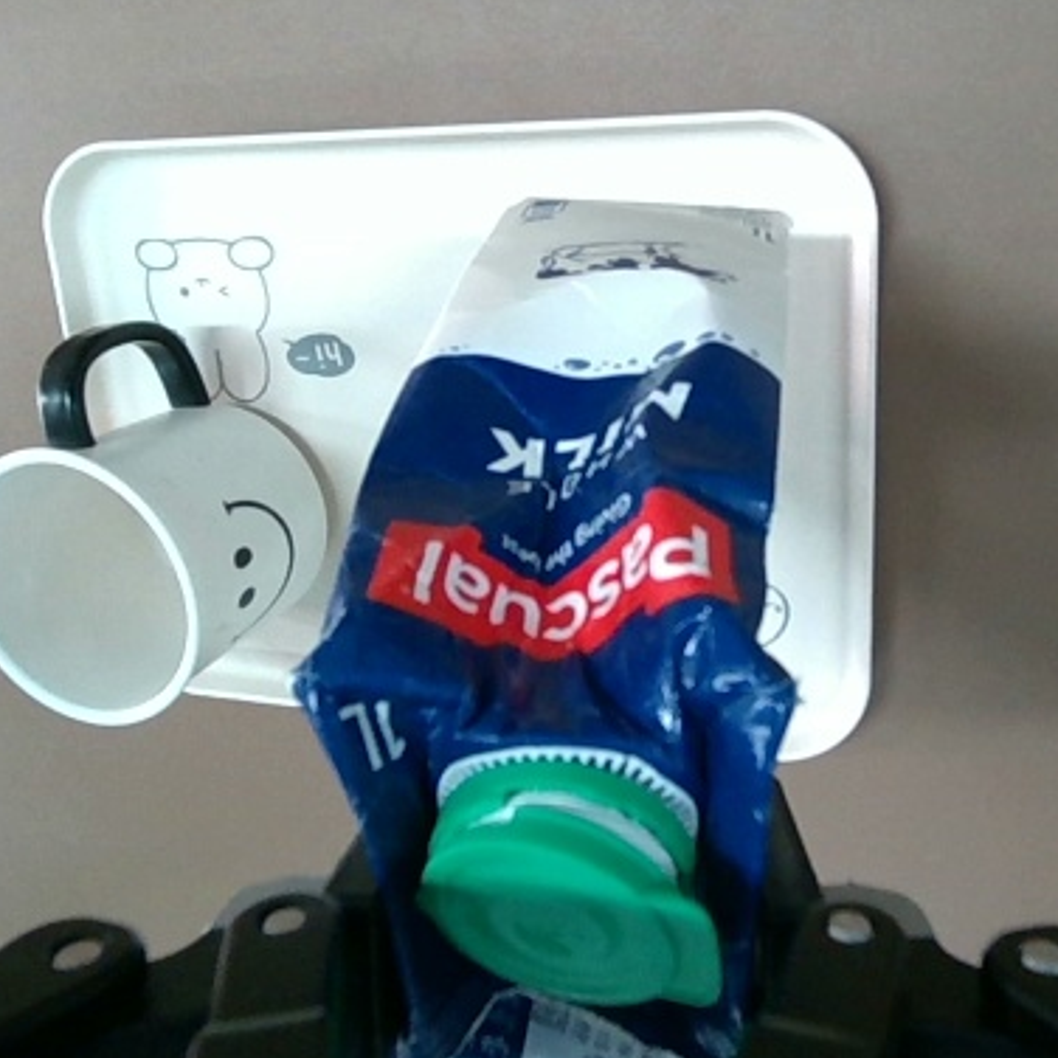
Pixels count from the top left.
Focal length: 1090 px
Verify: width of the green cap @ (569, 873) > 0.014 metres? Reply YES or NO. YES
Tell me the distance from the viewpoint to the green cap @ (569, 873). ~0.116 metres
